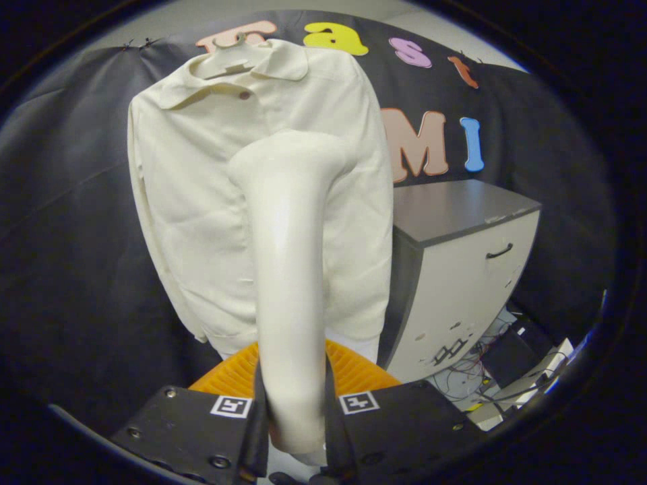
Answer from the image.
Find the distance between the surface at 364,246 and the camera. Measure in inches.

11.9 in

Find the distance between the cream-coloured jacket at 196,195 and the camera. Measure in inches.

9.9 in

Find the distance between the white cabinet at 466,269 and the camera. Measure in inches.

14.3 in

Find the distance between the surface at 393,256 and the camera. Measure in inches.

14.7 in

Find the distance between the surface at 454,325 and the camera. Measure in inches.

19.0 in

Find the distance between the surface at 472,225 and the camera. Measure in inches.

12.6 in

